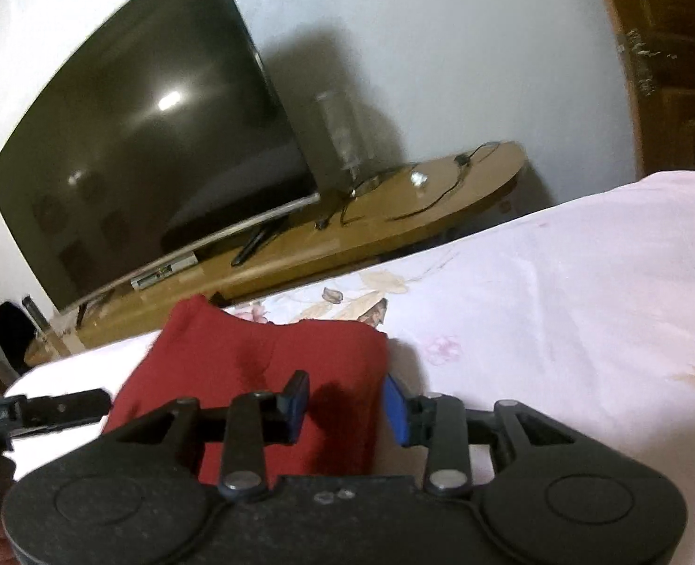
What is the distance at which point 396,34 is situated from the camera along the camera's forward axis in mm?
754

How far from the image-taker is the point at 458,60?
2.521 ft

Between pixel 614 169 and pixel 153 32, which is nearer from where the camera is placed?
pixel 153 32

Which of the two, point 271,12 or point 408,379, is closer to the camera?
point 408,379

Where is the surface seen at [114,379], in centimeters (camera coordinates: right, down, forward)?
(-30.2, 12.1, 36.4)

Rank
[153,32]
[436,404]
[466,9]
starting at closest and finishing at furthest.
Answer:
[436,404] → [153,32] → [466,9]

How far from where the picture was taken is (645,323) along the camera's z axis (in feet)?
0.55

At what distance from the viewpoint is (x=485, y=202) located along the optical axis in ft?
2.10

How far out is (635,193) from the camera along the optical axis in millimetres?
280

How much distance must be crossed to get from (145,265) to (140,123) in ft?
1.36

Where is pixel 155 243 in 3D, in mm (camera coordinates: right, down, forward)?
(-533, -113, 861)

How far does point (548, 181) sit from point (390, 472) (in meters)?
1.03

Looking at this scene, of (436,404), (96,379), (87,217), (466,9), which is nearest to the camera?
(436,404)

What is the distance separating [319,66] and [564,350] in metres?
0.92

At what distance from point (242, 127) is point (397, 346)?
64.5cm

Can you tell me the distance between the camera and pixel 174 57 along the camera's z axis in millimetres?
593

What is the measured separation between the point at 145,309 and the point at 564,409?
3.129 ft

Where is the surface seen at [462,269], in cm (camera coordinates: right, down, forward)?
(10.2, -1.2, 29.7)

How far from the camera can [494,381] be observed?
19.1cm

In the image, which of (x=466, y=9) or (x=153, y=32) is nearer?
(x=153, y=32)

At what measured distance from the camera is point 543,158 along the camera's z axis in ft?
2.86

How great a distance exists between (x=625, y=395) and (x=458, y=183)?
25.54 inches

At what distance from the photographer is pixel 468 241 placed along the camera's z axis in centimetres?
33.2
